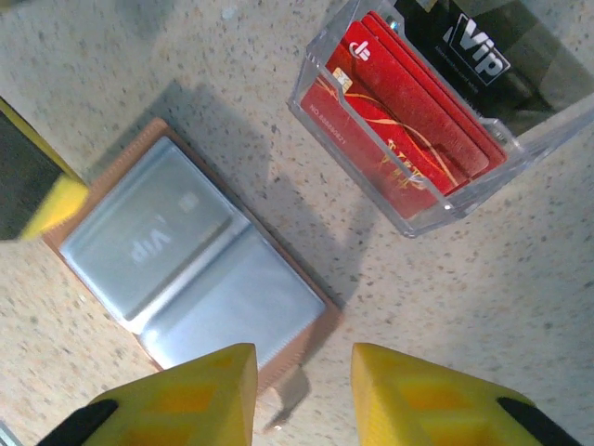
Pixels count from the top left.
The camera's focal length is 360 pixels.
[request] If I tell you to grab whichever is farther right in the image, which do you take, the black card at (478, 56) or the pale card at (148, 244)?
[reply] the black card
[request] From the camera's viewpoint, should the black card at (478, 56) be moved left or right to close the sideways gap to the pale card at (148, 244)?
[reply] left
